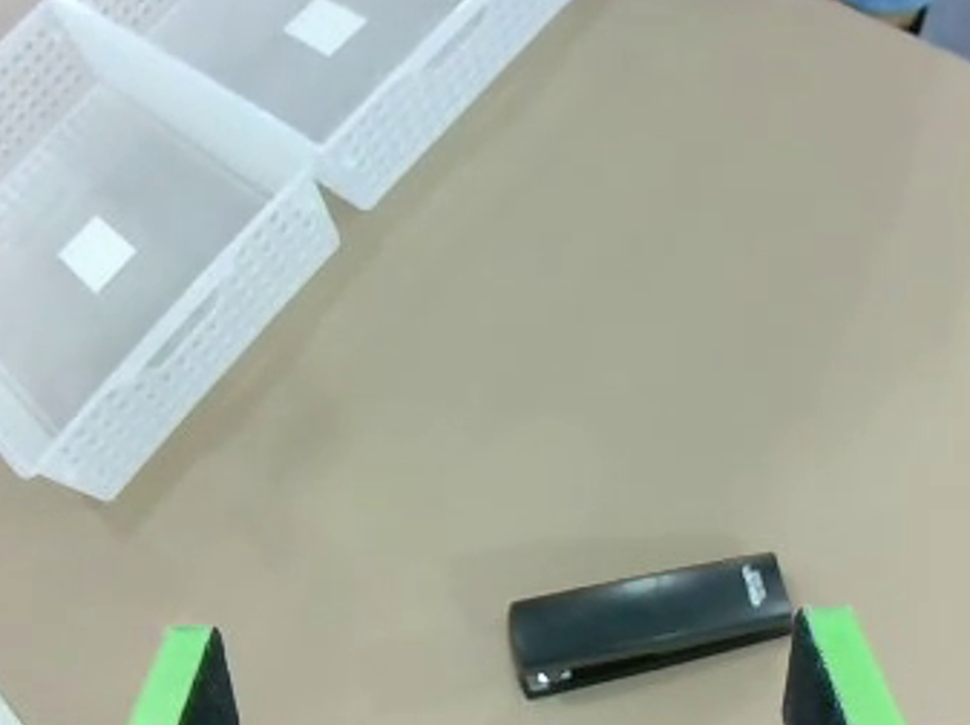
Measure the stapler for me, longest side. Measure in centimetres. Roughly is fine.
close to 11 cm
